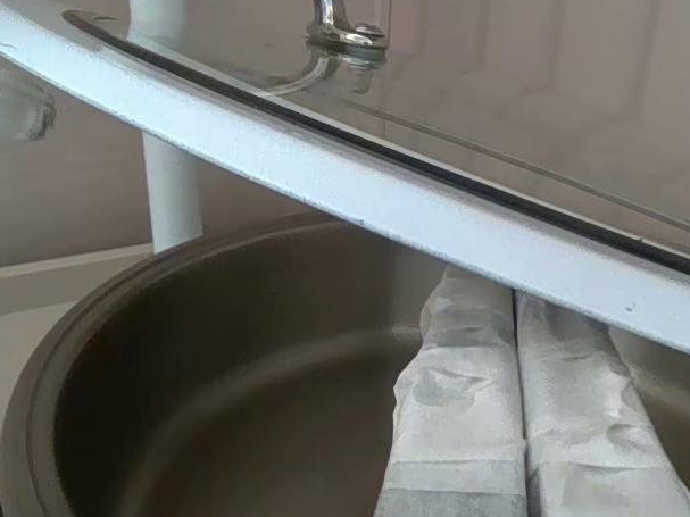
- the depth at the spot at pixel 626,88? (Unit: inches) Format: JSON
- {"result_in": 17.8}
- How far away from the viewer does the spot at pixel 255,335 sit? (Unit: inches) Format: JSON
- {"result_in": 14.9}
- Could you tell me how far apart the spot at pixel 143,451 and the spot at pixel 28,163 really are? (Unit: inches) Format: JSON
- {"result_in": 12.5}
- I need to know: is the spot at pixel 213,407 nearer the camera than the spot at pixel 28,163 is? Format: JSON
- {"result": true}
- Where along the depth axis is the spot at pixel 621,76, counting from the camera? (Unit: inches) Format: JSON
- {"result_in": 18.0}
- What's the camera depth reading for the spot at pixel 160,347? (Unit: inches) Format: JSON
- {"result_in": 13.0}
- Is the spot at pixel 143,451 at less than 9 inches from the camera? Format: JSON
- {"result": false}
